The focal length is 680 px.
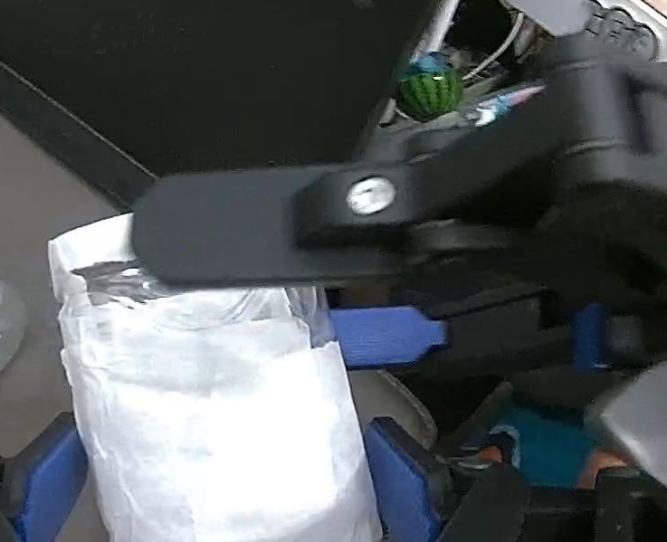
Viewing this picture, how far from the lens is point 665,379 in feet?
0.404

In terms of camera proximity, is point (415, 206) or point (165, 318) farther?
point (165, 318)

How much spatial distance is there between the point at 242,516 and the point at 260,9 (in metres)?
0.282

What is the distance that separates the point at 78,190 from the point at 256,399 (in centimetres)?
35.7

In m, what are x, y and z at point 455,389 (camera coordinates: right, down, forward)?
(0.079, 0.075, 0.422)

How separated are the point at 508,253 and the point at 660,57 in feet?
0.698

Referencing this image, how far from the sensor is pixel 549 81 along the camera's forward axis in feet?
0.233

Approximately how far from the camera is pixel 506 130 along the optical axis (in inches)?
2.96

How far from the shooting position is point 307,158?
369 millimetres

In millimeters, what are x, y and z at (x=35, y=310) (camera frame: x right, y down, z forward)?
(-177, 24, 375)

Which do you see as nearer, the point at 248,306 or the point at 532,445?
the point at 248,306

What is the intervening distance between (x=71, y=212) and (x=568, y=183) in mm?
405

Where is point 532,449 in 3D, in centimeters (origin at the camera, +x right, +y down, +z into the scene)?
(13.1, 11.3, 41.2)

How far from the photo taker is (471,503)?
88mm

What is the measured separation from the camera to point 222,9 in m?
0.343

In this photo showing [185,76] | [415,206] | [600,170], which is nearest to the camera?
[600,170]

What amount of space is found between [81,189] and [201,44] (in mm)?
140

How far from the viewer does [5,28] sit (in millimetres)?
437

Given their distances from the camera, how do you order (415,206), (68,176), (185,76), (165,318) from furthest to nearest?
1. (68,176)
2. (185,76)
3. (165,318)
4. (415,206)

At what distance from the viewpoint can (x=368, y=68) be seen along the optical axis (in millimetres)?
319

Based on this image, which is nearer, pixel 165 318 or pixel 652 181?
pixel 652 181

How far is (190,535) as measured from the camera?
114mm

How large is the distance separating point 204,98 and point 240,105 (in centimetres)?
2.7
